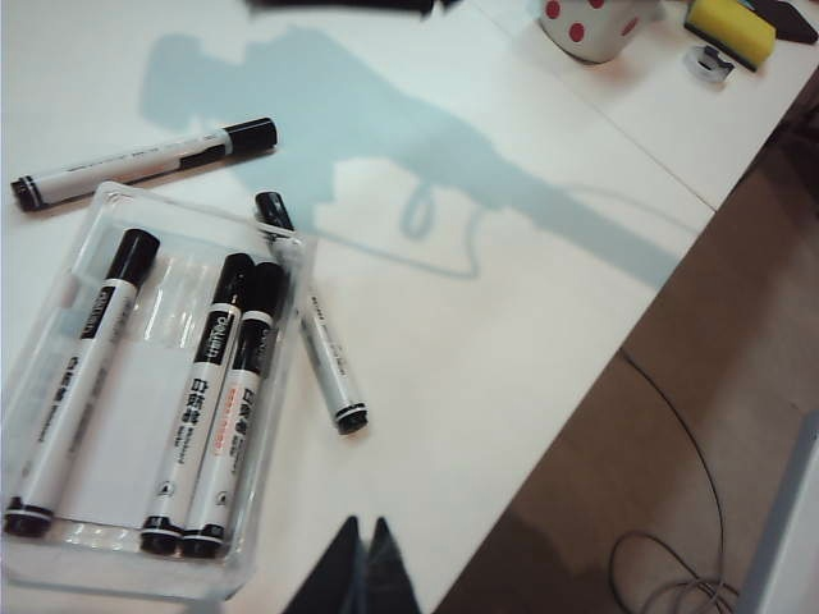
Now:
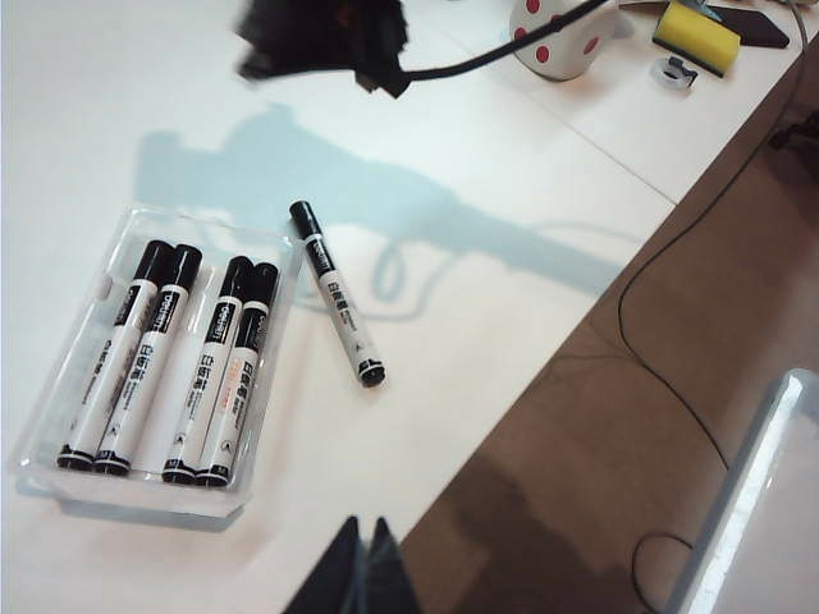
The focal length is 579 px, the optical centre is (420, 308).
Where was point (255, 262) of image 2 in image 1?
[256, 261]
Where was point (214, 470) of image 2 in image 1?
[206, 530]
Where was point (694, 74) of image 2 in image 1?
[730, 67]
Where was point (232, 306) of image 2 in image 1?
[230, 316]
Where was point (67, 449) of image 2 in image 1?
[17, 503]
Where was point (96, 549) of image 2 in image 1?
out of view
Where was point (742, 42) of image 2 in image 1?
[776, 35]
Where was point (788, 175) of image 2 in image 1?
[777, 174]
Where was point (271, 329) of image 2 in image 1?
[278, 346]
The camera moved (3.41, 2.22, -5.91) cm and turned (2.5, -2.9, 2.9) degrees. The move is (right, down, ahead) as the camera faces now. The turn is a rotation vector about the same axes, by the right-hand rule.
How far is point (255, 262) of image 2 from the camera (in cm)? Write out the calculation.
Match in image 1: (256, 261)
Lens distortion: small
With the camera's turn undone = (256, 261) rotated by (-2.5, 2.9, -2.9) degrees = (286, 294)
Shift in y = 294 - 262 = 32 px
Pixels from centre = 294 - 308 = -14 px
Depth = (focal length · move down - pixels from centre · move ahead) / shift = (579 · 2.22 - (-14) · (-5.91)) / 32 = (1285.38 - 82.74) / 32 = 1202.64 / 32 = 37.6 cm
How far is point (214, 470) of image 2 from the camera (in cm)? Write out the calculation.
Match in image 1: (206, 530)
Lens distortion: small
With the camera's turn undone = (206, 530) rotated by (-2.5, 2.9, -2.9) degrees = (247, 565)
Shift in y = 565 - 470 = 95 px
Pixels from centre = 565 - 308 = 257 px
Depth = (focal length · move down - pixels from centre · move ahead) / shift = (579 · 2.22 - 257 · (-5.91)) / 95 = (1285.38 - (-1518.87)) / 95 = 2804.25 / 95 = 29.5 cm
